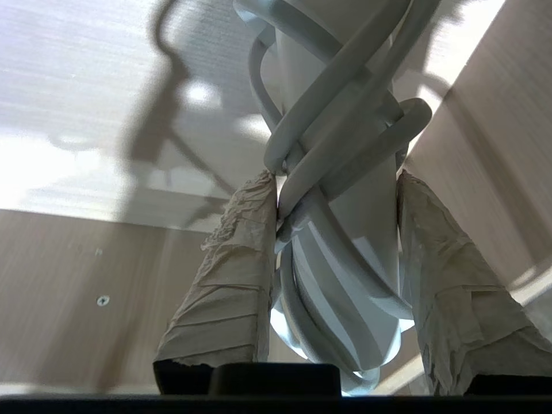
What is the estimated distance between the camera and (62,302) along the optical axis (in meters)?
0.24

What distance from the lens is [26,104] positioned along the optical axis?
0.700 feet

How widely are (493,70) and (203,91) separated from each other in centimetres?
15.4

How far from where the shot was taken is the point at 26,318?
235mm

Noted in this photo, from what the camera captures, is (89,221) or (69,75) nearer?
(69,75)

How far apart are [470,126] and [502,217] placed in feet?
0.19

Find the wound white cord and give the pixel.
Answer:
(338, 115)

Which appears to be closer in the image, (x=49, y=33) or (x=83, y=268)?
(x=49, y=33)

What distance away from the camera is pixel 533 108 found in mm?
153

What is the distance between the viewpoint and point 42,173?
25.1 centimetres

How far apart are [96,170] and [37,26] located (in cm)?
9.3

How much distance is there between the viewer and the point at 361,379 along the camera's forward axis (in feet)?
0.45

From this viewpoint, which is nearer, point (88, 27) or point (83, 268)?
point (88, 27)

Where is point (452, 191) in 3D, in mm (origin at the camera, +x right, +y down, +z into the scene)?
(96, -9, 195)

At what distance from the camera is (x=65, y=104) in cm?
21.4

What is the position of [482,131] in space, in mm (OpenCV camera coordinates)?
(105, -39, 182)

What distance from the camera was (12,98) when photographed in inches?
8.27

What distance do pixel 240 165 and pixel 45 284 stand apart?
14.7cm
